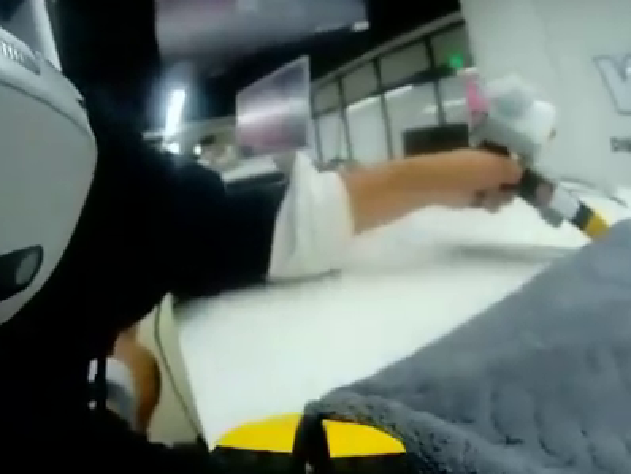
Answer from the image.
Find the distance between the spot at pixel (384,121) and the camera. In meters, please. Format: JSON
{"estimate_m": 4.526}
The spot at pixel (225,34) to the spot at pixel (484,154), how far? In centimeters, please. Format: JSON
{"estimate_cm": 77.3}
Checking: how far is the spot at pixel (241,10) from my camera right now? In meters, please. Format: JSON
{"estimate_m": 0.729}
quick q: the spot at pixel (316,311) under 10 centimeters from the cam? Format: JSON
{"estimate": false}
